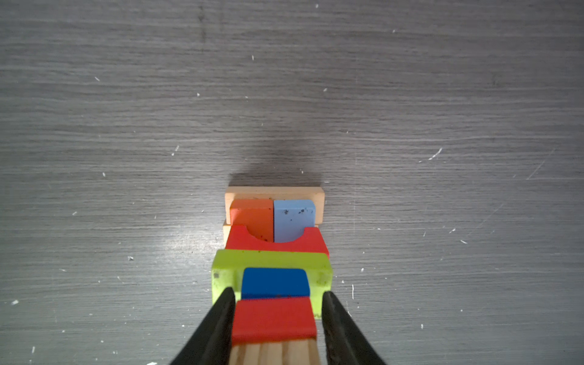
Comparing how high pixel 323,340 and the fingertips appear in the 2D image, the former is lower.
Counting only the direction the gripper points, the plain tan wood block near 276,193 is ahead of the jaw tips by 7.2 cm.
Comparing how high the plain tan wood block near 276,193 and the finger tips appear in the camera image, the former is higher.
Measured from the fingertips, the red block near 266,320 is 1.8 cm away.
